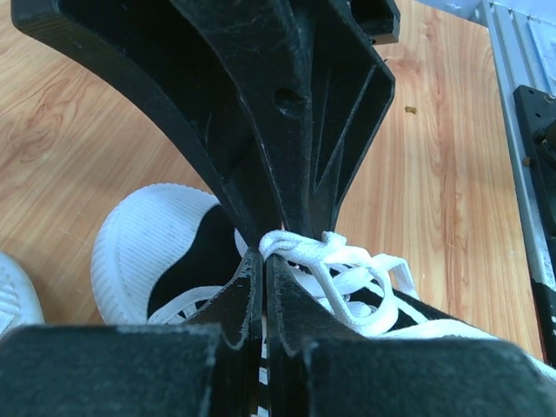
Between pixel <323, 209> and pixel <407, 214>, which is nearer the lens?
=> pixel <323, 209>
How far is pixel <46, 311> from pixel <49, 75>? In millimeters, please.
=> 185
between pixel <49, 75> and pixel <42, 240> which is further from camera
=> pixel <49, 75>
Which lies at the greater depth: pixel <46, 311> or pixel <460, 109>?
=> pixel <460, 109>
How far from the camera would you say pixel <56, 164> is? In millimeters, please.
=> 238
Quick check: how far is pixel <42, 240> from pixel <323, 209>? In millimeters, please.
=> 169
